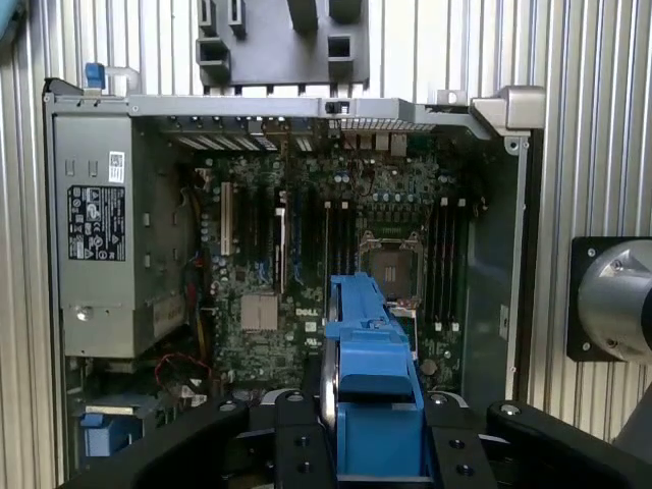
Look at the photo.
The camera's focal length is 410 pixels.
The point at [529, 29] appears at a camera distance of 48.1 cm.
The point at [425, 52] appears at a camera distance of 48.5 cm.
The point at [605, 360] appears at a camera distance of 51.0 cm.
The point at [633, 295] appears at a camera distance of 43.5 cm.
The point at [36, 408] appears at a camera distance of 53.9 cm.
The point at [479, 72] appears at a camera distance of 48.5 cm.
